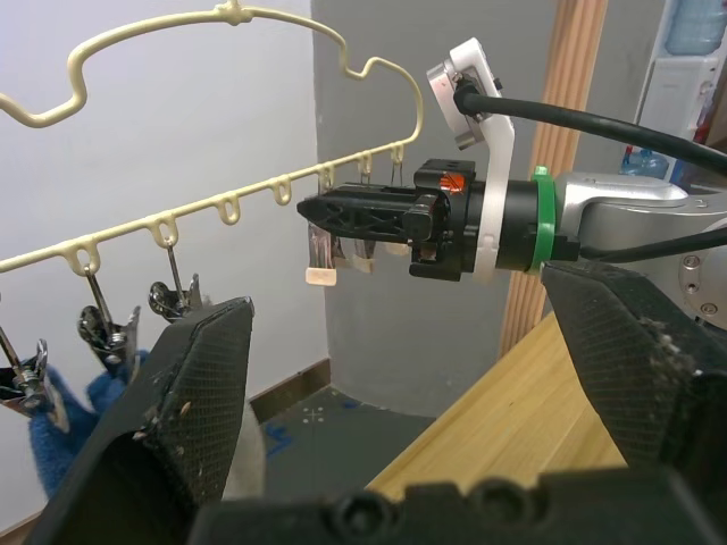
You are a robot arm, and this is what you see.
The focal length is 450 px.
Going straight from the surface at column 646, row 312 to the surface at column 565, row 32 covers 42.9 centimetres.
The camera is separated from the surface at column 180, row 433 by 6.5 centimetres.
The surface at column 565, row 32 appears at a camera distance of 40.9 centimetres.
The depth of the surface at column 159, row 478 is 6.4 centimetres.
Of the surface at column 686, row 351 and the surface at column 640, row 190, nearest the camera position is the surface at column 686, row 351.
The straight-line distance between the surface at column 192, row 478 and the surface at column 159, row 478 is 0.5 centimetres.
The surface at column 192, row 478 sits 6.8 centimetres from the camera.
